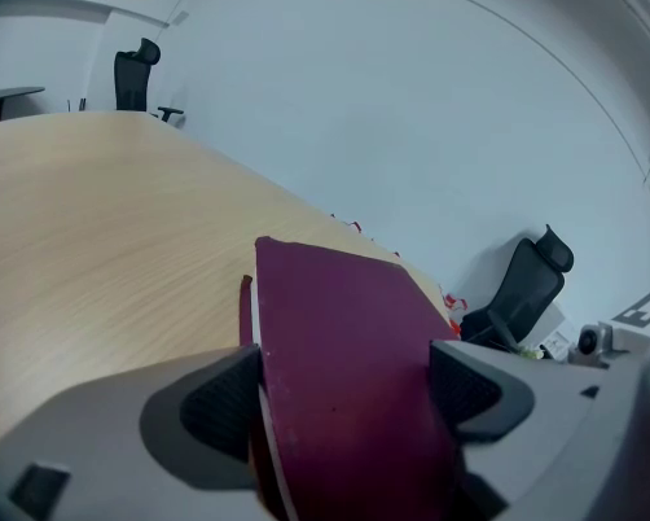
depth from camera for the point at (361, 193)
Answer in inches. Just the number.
42.9
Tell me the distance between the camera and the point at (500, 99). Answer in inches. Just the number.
23.1
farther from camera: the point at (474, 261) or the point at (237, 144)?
point at (237, 144)
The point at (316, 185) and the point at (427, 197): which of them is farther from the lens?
point at (316, 185)
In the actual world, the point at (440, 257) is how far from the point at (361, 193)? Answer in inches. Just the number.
24.5
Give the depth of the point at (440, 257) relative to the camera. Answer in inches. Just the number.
42.1
